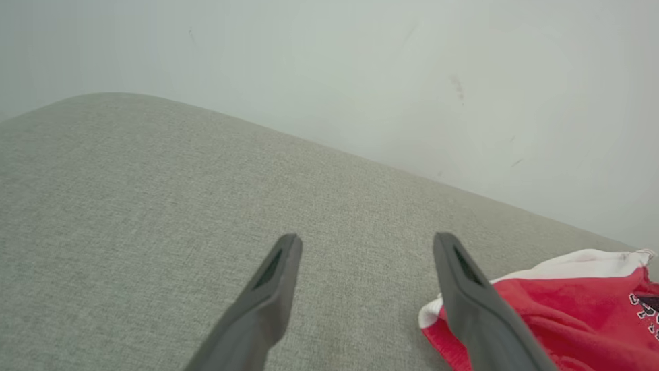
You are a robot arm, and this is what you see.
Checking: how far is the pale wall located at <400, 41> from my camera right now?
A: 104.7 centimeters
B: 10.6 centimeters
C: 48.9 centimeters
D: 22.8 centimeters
C: 48.9 centimeters
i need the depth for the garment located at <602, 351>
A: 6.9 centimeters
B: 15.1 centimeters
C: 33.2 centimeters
B: 15.1 centimeters
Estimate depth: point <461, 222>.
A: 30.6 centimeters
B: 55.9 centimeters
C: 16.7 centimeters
A: 30.6 centimeters
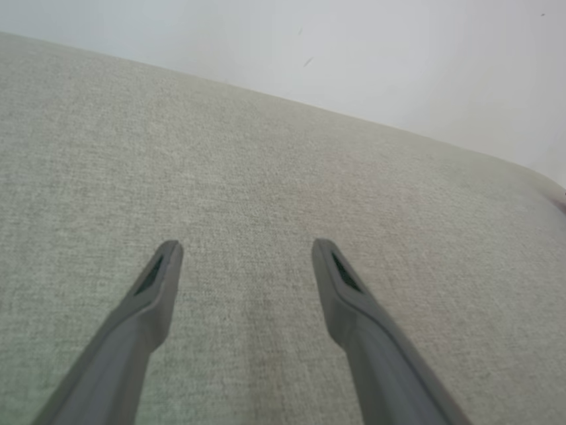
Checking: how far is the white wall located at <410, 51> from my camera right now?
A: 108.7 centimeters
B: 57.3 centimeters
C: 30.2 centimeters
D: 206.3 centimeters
B: 57.3 centimeters
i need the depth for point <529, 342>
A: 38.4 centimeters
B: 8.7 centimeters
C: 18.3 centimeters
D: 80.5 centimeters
C: 18.3 centimeters
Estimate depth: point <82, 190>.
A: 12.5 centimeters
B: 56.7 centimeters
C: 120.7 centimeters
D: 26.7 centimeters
A: 12.5 centimeters
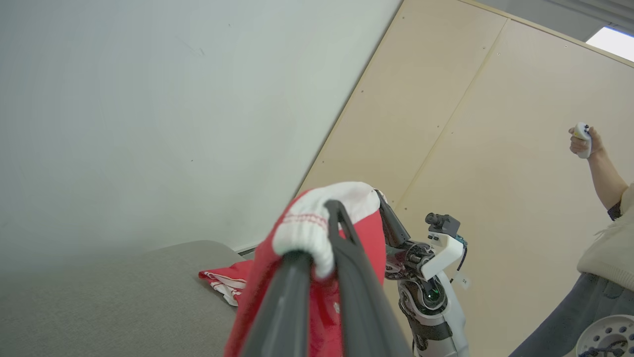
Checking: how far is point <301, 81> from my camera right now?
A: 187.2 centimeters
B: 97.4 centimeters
B: 97.4 centimeters
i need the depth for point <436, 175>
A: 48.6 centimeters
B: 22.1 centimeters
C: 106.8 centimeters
C: 106.8 centimeters
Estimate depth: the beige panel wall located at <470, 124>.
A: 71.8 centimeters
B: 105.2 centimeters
B: 105.2 centimeters
